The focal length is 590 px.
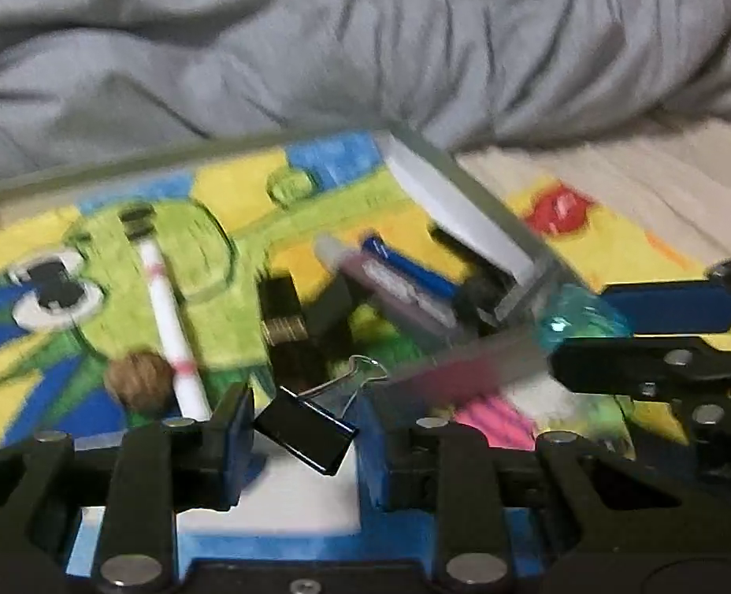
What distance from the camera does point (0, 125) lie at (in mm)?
362

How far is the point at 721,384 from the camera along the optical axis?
0.122m

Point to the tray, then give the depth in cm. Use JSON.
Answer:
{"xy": [465, 196], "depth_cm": 35.2}

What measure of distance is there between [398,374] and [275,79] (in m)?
0.274

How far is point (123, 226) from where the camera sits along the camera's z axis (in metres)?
0.364

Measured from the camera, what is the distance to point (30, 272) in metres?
0.325

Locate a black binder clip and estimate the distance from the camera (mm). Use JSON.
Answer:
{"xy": [305, 430], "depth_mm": 146}

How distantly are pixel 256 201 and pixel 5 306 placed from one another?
0.582 feet

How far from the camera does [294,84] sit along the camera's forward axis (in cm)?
40.8

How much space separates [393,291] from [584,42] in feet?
0.908

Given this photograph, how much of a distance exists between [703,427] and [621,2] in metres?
0.437

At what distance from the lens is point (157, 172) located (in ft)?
1.295

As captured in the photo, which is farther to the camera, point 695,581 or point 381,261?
point 381,261

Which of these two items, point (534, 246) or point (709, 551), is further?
point (534, 246)

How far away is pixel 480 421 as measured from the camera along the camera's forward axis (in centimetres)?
24.3

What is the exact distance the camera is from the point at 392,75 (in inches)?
16.48

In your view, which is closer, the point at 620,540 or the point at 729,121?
the point at 620,540

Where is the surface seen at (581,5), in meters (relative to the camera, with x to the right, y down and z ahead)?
(0.176, -0.224, 0.404)

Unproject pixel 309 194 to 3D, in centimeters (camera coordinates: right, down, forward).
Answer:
(-3.7, -6.9, 39.4)
